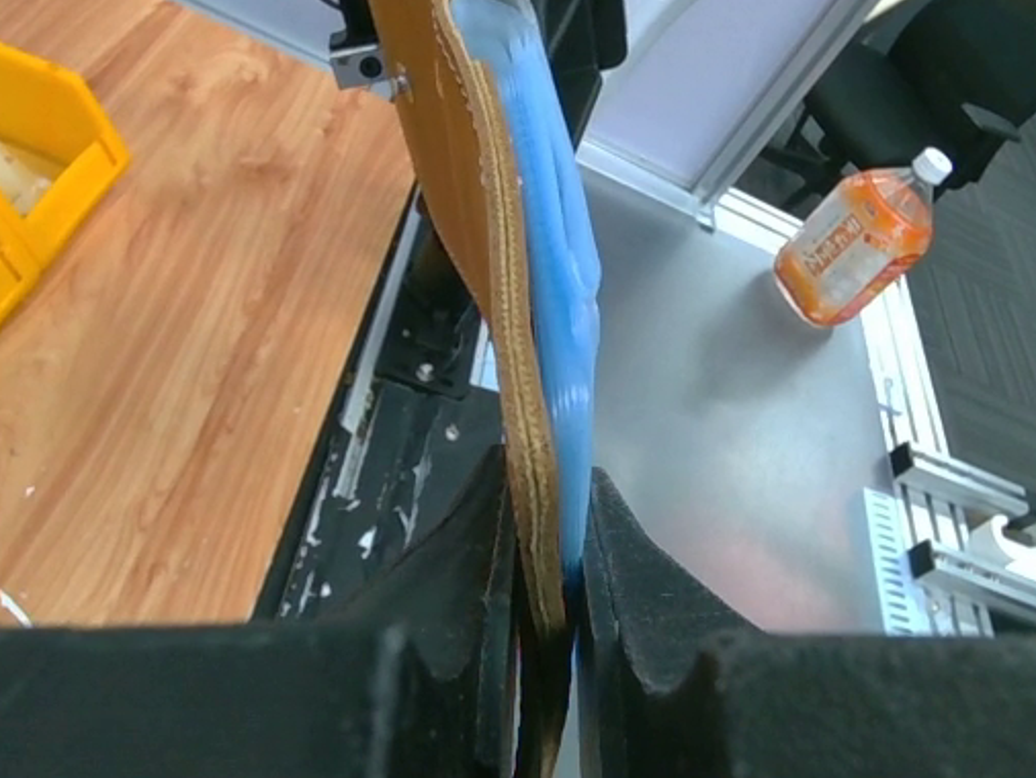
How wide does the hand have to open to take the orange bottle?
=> 10.5 cm
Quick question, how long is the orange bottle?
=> 20.1 cm
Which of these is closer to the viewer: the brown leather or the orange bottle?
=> the brown leather
